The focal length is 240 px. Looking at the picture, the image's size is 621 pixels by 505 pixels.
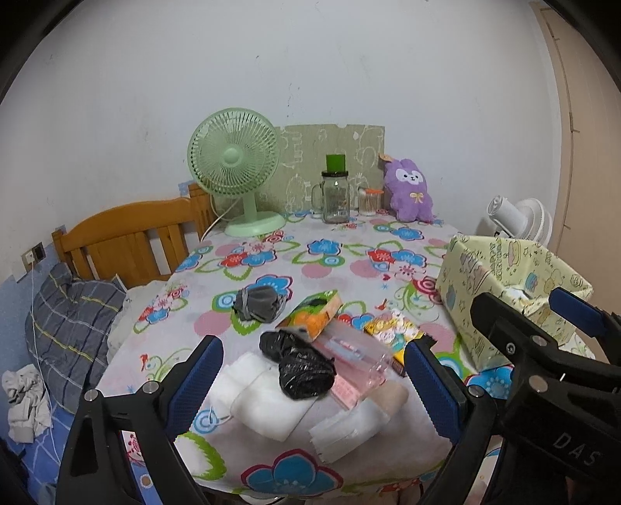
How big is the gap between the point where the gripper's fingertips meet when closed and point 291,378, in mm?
71

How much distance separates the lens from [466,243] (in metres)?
0.28

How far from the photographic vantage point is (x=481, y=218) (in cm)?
79.5

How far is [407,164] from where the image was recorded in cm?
66.1

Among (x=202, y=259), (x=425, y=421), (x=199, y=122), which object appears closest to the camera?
(x=425, y=421)

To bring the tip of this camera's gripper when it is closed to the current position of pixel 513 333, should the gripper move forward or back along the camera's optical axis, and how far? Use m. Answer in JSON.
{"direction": "back", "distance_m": 0.062}

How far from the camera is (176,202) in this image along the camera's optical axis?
0.67 meters

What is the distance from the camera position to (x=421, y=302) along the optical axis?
32.2 cm

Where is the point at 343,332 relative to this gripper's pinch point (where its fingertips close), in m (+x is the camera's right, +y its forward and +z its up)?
(0.033, 0.117, -0.029)

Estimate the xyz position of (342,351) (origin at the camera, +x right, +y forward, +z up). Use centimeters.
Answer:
(2.8, 22.3, -7.8)

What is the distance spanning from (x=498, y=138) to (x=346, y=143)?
65.2 centimetres

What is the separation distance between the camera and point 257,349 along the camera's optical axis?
0.27m

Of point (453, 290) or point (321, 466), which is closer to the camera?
point (321, 466)

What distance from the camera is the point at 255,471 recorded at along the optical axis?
138 mm

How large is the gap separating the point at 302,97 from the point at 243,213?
0.41 meters

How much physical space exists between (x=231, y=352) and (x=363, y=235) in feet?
1.34

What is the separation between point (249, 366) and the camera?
213 millimetres

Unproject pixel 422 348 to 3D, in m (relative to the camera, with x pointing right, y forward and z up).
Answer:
(0.051, 0.099, -0.035)

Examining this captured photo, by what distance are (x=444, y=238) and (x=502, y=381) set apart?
42.2 cm

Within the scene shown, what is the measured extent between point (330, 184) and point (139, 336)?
0.54 meters

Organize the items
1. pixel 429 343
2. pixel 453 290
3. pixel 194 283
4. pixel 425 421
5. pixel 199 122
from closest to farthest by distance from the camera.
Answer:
1. pixel 425 421
2. pixel 429 343
3. pixel 453 290
4. pixel 194 283
5. pixel 199 122

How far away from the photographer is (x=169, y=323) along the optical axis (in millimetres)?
305

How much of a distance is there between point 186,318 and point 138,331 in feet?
0.28

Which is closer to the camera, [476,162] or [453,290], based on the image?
[453,290]

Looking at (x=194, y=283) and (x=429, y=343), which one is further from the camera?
(x=194, y=283)

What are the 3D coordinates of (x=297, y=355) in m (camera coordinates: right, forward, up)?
(-0.014, 0.200, -0.073)

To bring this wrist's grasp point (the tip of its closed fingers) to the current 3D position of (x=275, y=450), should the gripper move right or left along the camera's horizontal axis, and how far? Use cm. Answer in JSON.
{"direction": "left", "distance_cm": 3.1}
